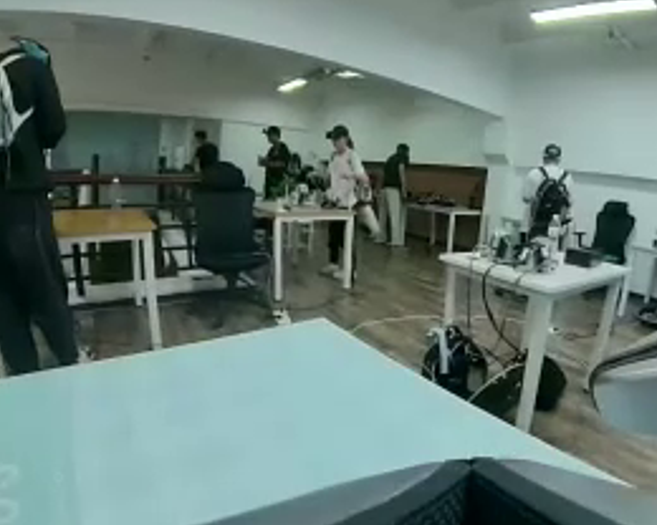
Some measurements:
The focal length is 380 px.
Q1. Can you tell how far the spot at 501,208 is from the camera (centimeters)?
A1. 458.7 centimeters

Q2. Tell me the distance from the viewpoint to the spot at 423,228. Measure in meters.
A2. 5.239 meters

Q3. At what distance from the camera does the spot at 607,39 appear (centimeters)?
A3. 308.7 centimeters

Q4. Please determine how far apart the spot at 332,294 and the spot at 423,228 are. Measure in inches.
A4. 95.5 inches

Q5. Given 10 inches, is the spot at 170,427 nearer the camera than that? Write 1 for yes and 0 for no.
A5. 0

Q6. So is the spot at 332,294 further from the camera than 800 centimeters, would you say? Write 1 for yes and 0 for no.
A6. 0

